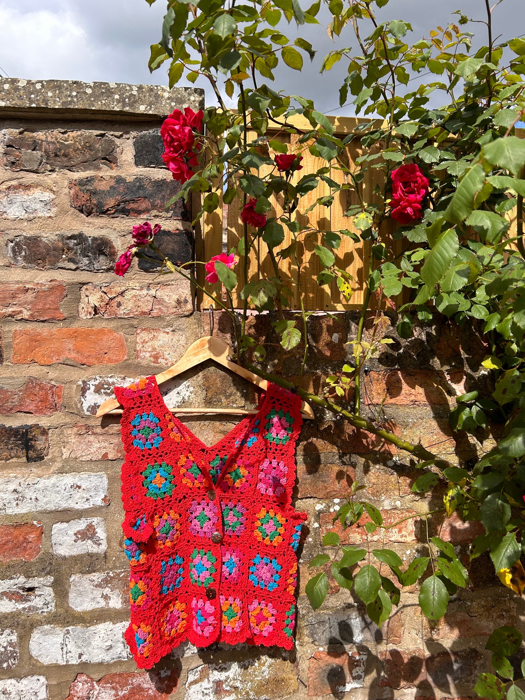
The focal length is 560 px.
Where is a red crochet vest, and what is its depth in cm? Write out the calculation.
Pixel: (209, 526)
Edge pixels: (152, 376), (211, 643)
Size in pixels = √((211 − 152)² + (643 − 376)²) = 273 px
Actual size ≈ 55.0 cm
Distance = focal length × actual size ÷ size in pixels = 560 × 55.0 ÷ 273 = 112.8 cm
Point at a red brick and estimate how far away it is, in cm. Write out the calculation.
Pixel: (69, 346)
Edge pixels: (13, 346), (125, 347)
Size in pixels = √((125 − 13)² + (347 − 346)²) = 112 px
Actual size ≈ 23.3 cm
Distance = focal length × actual size ÷ size in pixels = 560 × 23.3 ÷ 112 = 116.5 cm
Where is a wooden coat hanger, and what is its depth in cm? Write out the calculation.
Pixel: (197, 358)
Edge pixels: (99, 409), (309, 404)
Size in pixels = √((309 − 99)² + (409 − 404)²) = 210 px
Actual size ≈ 43.3 cm
Distance = focal length × actual size ÷ size in pixels = 560 × 43.3 ÷ 210 = 115.5 cm
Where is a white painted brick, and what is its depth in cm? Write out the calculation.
Pixel: (80, 644)
Edge pixels: (29, 645), (125, 642)
Size in pixels = √((125 − 29)² + (645 − 642)²) = 96 px
Actual size ≈ 19.6 cm
Distance = focal length × actual size ÷ size in pixels = 560 × 19.6 ÷ 96 = 114.3 cm
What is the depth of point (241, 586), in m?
1.13
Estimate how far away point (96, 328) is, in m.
1.18
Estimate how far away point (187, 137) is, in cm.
103.9
